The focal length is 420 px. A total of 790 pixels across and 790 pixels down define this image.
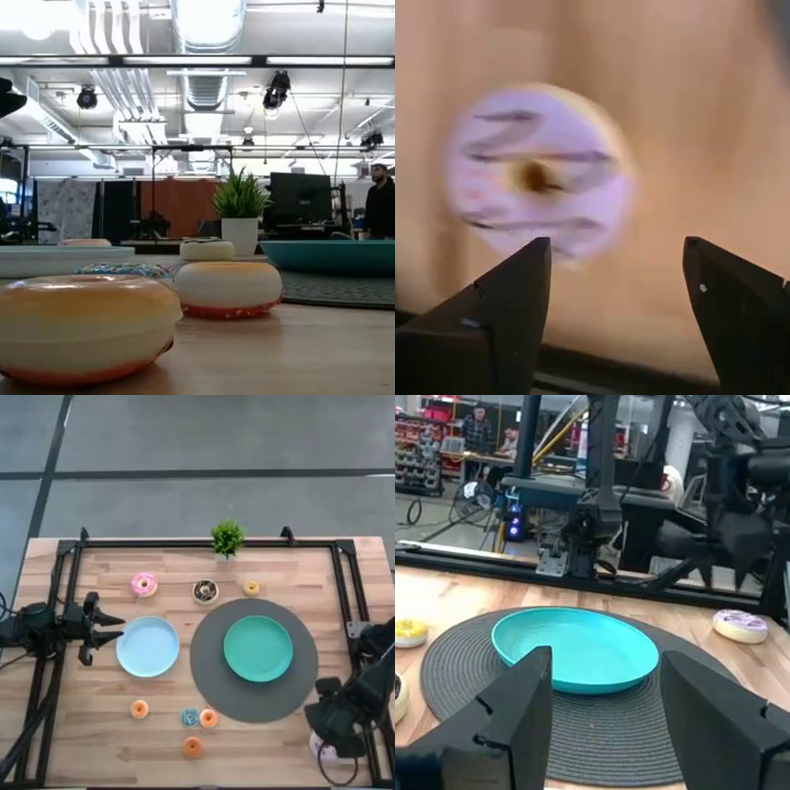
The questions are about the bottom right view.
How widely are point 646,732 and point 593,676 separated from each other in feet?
0.33

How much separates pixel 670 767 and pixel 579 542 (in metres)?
0.48

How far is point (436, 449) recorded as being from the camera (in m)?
4.22

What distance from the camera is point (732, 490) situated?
1.907 feet

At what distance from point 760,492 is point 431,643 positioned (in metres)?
0.49

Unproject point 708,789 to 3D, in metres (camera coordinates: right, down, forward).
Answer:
(0.023, 0.038, 0.081)

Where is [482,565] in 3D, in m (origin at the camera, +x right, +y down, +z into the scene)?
(-0.214, -0.052, 0.796)

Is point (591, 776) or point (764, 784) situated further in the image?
point (591, 776)

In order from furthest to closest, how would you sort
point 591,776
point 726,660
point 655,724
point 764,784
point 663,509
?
1. point 663,509
2. point 726,660
3. point 655,724
4. point 591,776
5. point 764,784

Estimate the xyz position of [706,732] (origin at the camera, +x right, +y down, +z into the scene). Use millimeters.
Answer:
(22, 27, 81)

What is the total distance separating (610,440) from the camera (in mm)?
659

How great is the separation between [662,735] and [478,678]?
0.21 meters

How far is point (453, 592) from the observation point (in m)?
0.67

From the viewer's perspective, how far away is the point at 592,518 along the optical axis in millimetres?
721

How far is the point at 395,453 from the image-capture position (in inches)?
165.25

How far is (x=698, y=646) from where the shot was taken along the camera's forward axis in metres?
0.62

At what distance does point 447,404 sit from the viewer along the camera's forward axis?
4.19 metres

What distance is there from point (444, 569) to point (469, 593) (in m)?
0.13

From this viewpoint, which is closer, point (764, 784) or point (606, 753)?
point (764, 784)

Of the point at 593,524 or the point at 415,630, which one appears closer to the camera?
the point at 415,630

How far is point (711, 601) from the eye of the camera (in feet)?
2.66

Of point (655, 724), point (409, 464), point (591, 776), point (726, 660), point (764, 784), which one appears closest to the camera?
point (764, 784)

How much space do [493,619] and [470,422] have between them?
13.600ft
